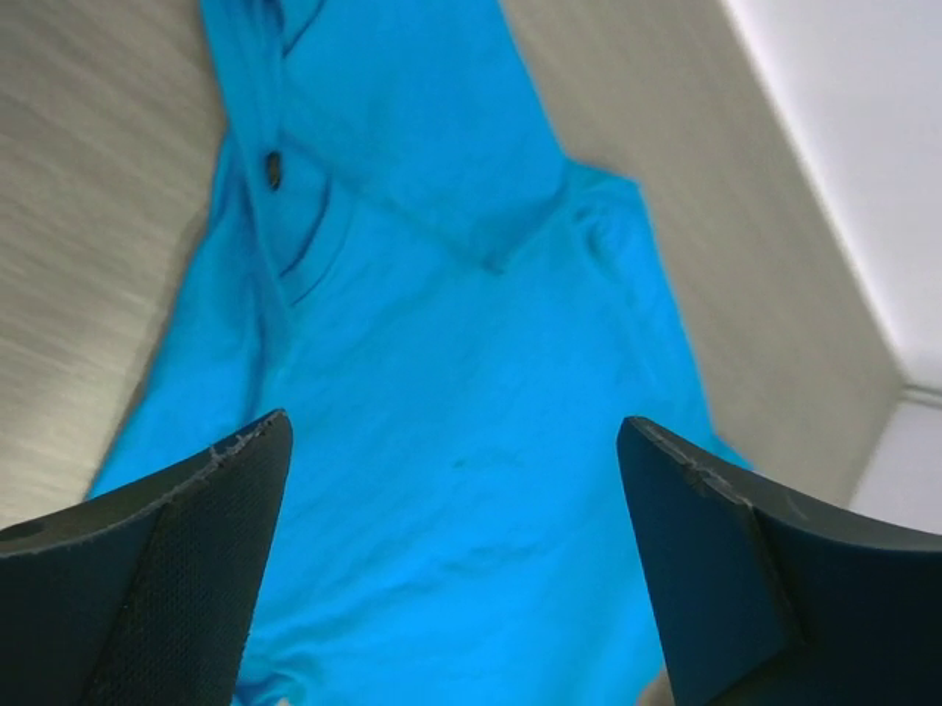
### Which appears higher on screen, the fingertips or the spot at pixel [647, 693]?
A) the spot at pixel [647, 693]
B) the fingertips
B) the fingertips

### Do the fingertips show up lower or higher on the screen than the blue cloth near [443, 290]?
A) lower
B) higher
A) lower

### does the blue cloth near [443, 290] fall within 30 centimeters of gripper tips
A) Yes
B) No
A) Yes

